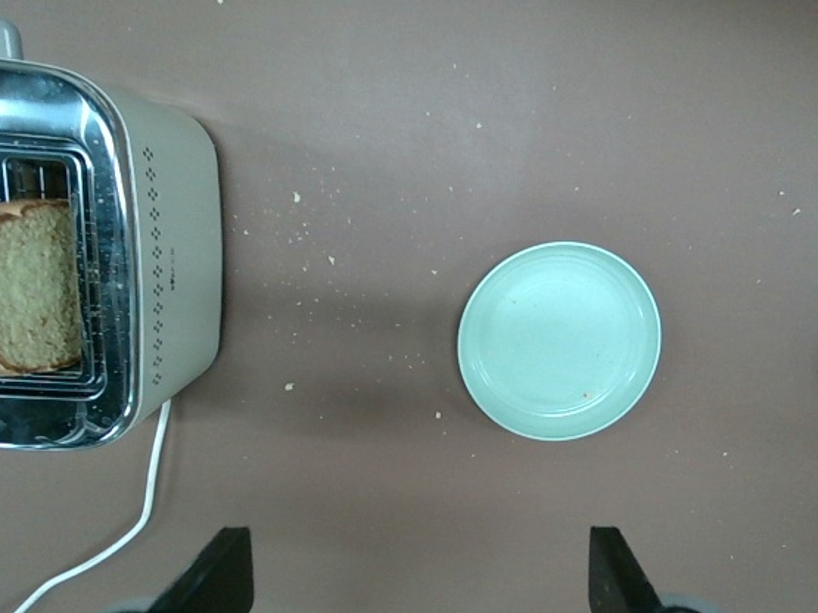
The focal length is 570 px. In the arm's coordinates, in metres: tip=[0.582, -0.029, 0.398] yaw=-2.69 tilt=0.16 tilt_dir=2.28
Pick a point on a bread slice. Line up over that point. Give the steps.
Bread slice: at (30, 268)
Going straight down, the gripper lands at: (430, 289)
Offset right in the image ≈ -0.240 m
Offset up in the image ≈ 0.054 m
Image right, in the arm's axes = (cos(yaw), sin(yaw)) = (cos(-2.69), sin(-2.69)) = (-0.900, -0.436)
Image up, in the arm's axes = (-sin(yaw), cos(yaw)) = (0.436, -0.900)
Move = offset right · image right + offset up · image up = -0.240 · (-0.900, -0.436) + 0.054 · (0.436, -0.900) = (0.240, 0.056) m
Goal = tip + move = (0.582, -0.029) + (0.240, 0.056) = (0.822, 0.027) m
Distance to move = √(0.240² + 0.056²) = 0.246 m
Lined up before moving (within 0.02 m)? 0.246 ≥ 0.02, so no
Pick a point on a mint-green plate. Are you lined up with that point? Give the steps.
Mint-green plate: at (560, 324)
Going straight down, the gripper lands at: (430, 289)
Offset right in the image ≈ 0.126 m
Offset up in the image ≈ -0.038 m
Image right, in the arm's axes = (cos(yaw), sin(yaw)) = (cos(-2.69), sin(-2.69)) = (-0.900, -0.436)
Image up, in the arm's axes = (-sin(yaw), cos(yaw)) = (0.436, -0.900)
Move = offset right · image right + offset up · image up = 0.126 · (-0.900, -0.436) + (-0.038) · (0.436, -0.900) = (-0.130, -0.021) m
Goal = tip + move = (0.582, -0.029) + (-0.130, -0.021) = (0.452, -0.050) m
Distance to move = √((-0.130)² + (-0.021)²) = 0.132 m
Lined up (within 0.02 m)? 0.132 ≥ 0.02, so no
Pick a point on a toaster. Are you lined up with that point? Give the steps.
Toaster: at (131, 162)
Going straight down, the gripper lands at: (430, 289)
Offset right in the image ≈ -0.185 m
Offset up in the image ≈ 0.116 m
Image right, in the arm's axes = (cos(yaw), sin(yaw)) = (cos(-2.69), sin(-2.69)) = (-0.900, -0.436)
Image up, in the arm's axes = (-sin(yaw), cos(yaw)) = (0.436, -0.900)
Move = offset right · image right + offset up · image up = -0.185 · (-0.900, -0.436) + 0.116 · (0.436, -0.900) = (0.217, -0.024) m
Goal = tip + move = (0.582, -0.029) + (0.217, -0.024) = (0.799, -0.053) m
Distance to move = √(0.217² + (-0.024)²) = 0.218 m
Lined up (within 0.02 m)? 0.218 ≥ 0.02, so no
